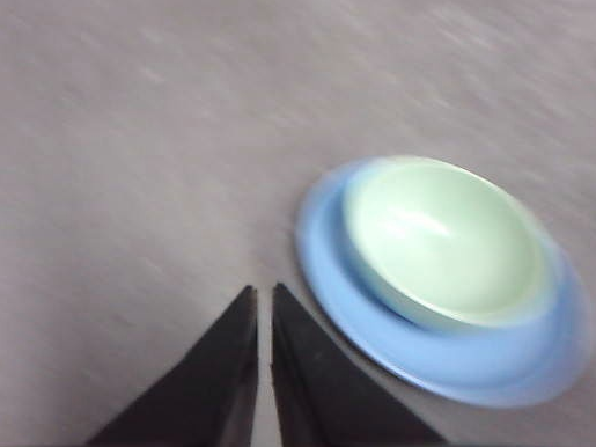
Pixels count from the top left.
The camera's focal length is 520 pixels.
The bowl at (443, 246) sits 42.2 cm from the camera.
To fit around the bowl at (443, 246), the fingers should spread 14.3 cm.
